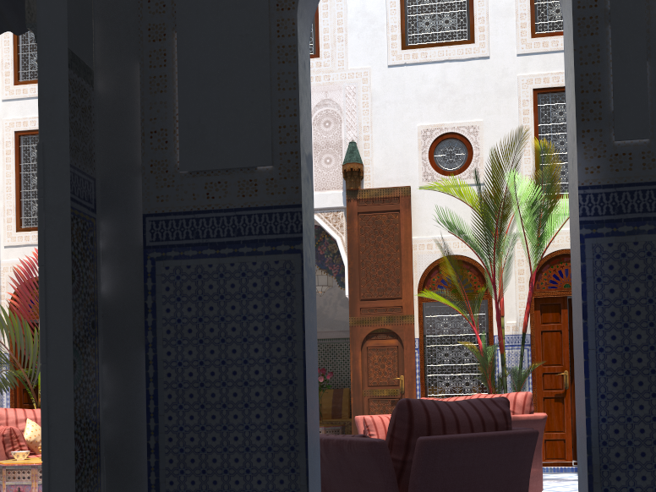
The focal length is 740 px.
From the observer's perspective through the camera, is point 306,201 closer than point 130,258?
Yes

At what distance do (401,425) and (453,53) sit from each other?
198 inches

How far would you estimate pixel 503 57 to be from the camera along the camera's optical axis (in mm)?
6810

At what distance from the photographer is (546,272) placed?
6384 millimetres

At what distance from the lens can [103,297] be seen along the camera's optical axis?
2065 mm

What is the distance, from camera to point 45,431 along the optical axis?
1701 mm

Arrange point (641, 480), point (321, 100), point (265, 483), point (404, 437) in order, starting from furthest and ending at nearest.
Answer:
point (321, 100)
point (404, 437)
point (265, 483)
point (641, 480)

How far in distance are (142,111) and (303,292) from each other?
67cm

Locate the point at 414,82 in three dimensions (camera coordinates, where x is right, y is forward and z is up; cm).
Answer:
(77, 691, 143)

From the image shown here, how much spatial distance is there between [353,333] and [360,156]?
1575 millimetres

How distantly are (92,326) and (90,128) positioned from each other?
0.54m

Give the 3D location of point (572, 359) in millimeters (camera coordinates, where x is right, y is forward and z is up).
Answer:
(2137, 6328, -976)

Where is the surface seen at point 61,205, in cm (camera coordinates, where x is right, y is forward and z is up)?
(-62, 181, 9)

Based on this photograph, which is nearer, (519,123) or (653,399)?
(653,399)

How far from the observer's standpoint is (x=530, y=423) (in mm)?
4627

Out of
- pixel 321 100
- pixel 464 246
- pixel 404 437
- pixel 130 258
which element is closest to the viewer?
pixel 130 258

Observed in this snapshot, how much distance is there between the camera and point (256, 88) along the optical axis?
208cm

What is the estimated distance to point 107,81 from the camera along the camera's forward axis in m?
2.18

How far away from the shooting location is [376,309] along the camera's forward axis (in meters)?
6.51

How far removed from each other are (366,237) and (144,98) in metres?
4.60

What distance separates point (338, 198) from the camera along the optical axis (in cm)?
681

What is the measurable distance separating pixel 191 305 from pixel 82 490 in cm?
56
